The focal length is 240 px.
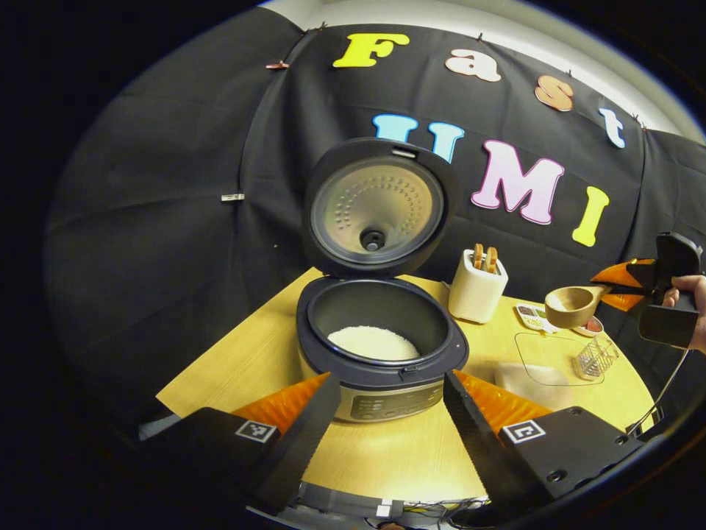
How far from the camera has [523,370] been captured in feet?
1.135

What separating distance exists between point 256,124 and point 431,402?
107.6 centimetres

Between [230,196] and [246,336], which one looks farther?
[230,196]

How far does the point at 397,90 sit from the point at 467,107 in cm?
26.6

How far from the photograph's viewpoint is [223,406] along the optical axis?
24.7 centimetres

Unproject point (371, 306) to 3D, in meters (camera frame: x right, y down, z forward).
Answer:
(0.030, 0.083, 0.406)

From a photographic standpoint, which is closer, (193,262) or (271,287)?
(193,262)

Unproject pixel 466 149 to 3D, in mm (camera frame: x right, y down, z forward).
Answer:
(370, -461, 647)

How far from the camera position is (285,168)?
2.620 feet

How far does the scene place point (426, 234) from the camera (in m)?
0.371

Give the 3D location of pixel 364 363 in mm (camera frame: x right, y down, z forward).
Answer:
(9, 116, 227)

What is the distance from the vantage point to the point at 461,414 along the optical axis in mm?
88

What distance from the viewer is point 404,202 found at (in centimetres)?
33.2

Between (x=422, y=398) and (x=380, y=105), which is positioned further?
(x=380, y=105)

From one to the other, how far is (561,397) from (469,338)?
0.941 feet

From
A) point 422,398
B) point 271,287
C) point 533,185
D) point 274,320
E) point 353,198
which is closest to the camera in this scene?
point 422,398

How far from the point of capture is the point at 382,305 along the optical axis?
1.328ft

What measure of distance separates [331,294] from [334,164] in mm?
212

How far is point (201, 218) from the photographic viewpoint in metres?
0.674

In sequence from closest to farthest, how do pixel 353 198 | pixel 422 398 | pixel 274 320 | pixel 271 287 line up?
pixel 422 398 < pixel 353 198 < pixel 274 320 < pixel 271 287

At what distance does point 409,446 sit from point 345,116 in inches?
40.48

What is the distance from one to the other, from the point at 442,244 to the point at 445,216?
18.17 inches

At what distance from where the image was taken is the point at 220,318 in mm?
842
